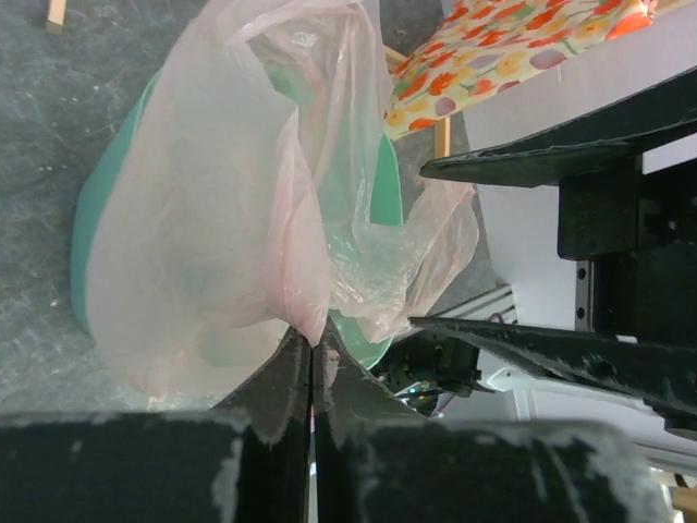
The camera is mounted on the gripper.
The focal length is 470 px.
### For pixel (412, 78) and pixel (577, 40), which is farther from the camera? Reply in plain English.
Of pixel (412, 78) and pixel (577, 40), the one sitting further away is pixel (412, 78).

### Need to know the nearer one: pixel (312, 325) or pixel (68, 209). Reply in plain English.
When pixel (312, 325) and pixel (68, 209) are compared by distance to the camera, the closer is pixel (312, 325).

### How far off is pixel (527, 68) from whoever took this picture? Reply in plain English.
From the look of it, pixel (527, 68) is 43.0cm from the camera.

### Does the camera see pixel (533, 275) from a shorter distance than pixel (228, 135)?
No

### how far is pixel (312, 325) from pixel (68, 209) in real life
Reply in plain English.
Measured point to point, pixel (68, 209) and pixel (312, 325) are 42.6cm apart.

